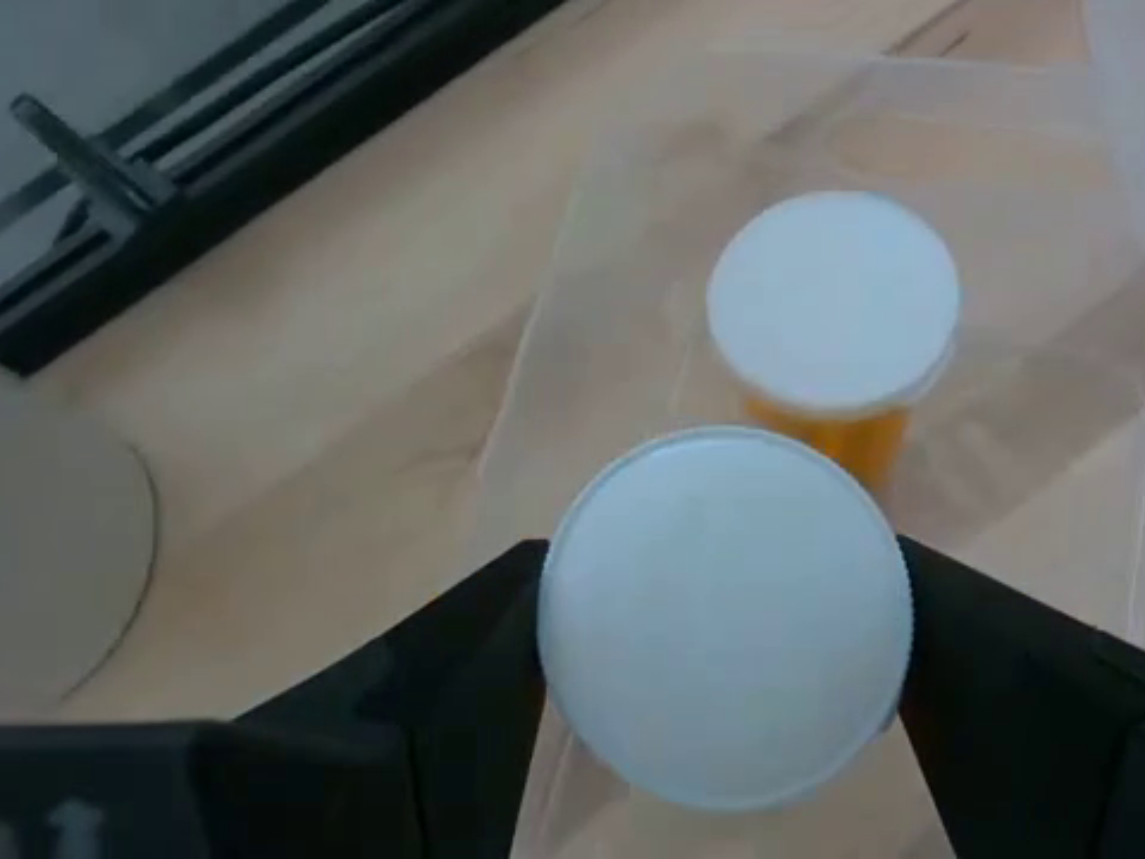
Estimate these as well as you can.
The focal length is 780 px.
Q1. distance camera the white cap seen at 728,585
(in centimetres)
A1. 8.8 centimeters

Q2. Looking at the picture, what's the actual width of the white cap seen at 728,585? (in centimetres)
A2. 4.3 centimeters

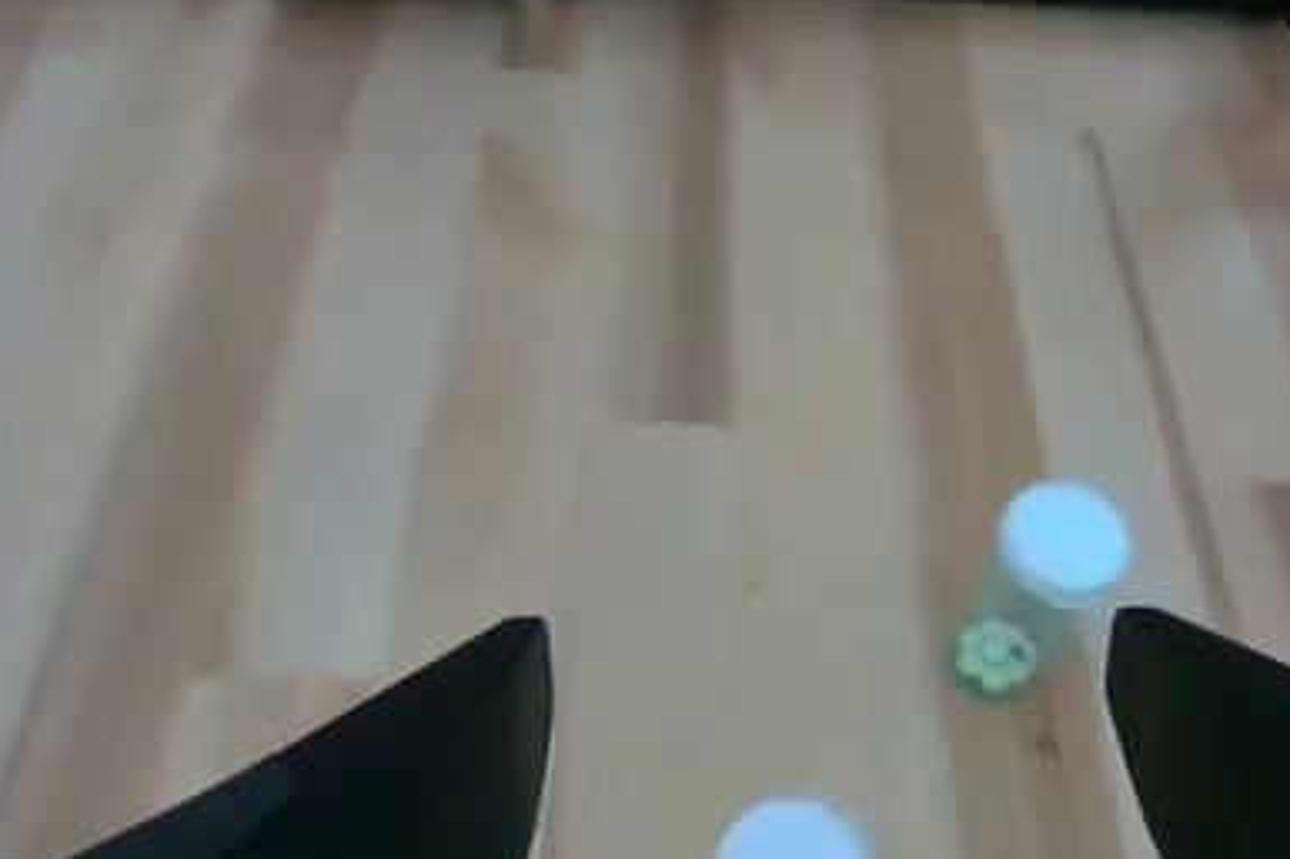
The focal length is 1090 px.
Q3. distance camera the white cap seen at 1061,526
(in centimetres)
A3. 22.7 centimeters

